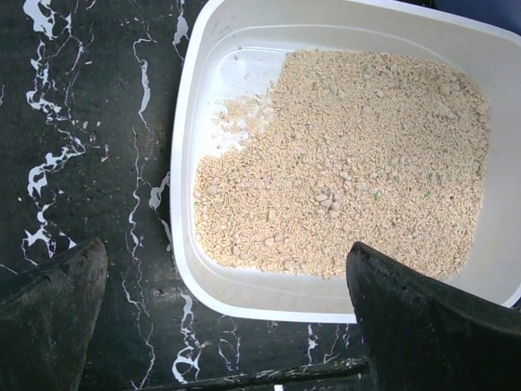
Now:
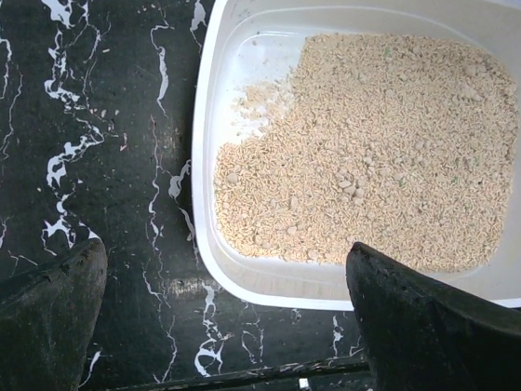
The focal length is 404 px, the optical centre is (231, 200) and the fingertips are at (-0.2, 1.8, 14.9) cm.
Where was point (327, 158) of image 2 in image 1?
[304, 172]
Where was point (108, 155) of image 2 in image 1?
[89, 166]
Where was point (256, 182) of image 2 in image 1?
[235, 195]
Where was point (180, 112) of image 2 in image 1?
[162, 124]
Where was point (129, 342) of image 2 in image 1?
[108, 349]
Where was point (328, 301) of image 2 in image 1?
[300, 313]
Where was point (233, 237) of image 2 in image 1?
[211, 248]
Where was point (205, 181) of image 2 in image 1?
[185, 193]
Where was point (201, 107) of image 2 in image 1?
[181, 120]
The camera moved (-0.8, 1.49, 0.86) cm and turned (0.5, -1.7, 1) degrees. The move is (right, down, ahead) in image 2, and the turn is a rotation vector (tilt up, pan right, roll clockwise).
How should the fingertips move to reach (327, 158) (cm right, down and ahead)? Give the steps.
In image 1: (304, 172)
Lens distortion: small
Corrected for the turn = (304, 172) rotated by (-0.5, 1.7, -1) degrees = (316, 174)
Disparity in y = 174 - 158 = 16 px
Pixels from centre = 174 - 200 = -26 px
Depth = (focal length * move down - pixels from centre * move ahead) / disparity = (404 * 1.49 - (-26) * 0.86) / 16 = (601.96 - (-22.36)) / 16 = 624.32 / 16 = 39.0 cm
Right of the camera = (x - centre x) * depth / focal length = (327 - 231) * 39.0 / 404 = 9.3 cm
Down from the camera = (y - centre y) * depth / focal length = (158 - 200) * 39.0 / 404 = -4.1 cm
From the fingertips = (right, down, depth) - fingertips = (9.3, -4.1, 39.0) - (-0.2, 1.8, 14.9) = (9.5, -5.9, 24.1) cm
Between the fingers? no
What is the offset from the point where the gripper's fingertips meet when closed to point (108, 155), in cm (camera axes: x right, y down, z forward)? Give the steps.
In image 1: (89, 166)
Lens distortion: small
Corrected for the turn = (89, 166) rotated by (-0.5, 1.7, -1) degrees = (102, 172)
Disparity in y = 172 - 155 = 17 px
Pixels from centre = 172 - 200 = -28 px
Depth = (focal length * move down - pixels from centre * move ahead) / disparity = (404 * 1.49 - (-28) * 0.86) / 17 = (601.96 - (-24.08)) / 17 = 626.04 / 17 = 36.8 cm
Right of the camera = (x - centre x) * depth / focal length = (108 - 231) * 36.8 / 404 = -11.2 cm
Down from the camera = (y - centre y) * depth / focal length = (155 - 200) * 36.8 / 404 = -4.1 cm
From the fingertips = (right, down, depth) - fingertips = (-11.2, -4.1, 36.8) - (-0.2, 1.8, 14.9) = (-11.0, -5.9, 21.9) cm
Between the fingers? no
